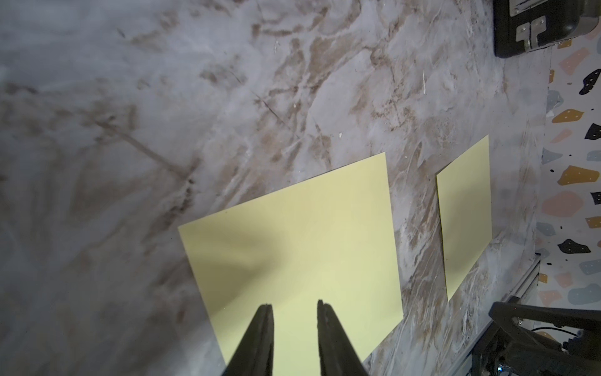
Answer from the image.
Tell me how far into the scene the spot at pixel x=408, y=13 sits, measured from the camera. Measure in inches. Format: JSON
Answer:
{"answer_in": 6.5}
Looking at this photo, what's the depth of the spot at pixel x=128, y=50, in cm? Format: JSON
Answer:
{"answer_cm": 7.6}
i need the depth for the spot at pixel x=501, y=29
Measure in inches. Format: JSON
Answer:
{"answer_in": 9.8}
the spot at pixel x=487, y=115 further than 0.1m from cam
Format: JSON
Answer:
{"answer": true}
